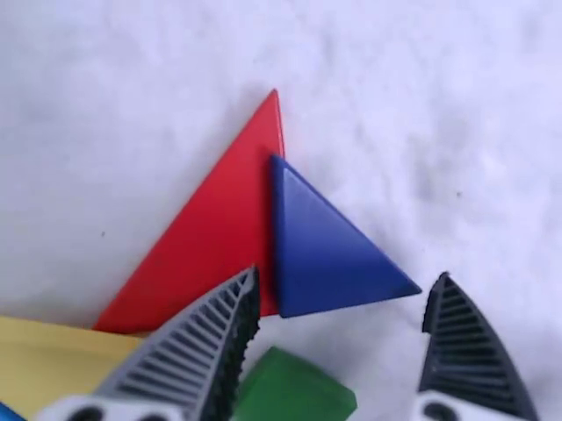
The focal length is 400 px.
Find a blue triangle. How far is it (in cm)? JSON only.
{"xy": [325, 251], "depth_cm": 11.6}
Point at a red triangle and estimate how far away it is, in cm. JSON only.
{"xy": [210, 237], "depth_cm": 11.7}
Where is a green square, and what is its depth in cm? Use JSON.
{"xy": [295, 395], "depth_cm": 13.2}
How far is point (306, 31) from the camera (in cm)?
10.2
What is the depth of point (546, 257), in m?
0.125
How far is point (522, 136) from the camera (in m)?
0.112
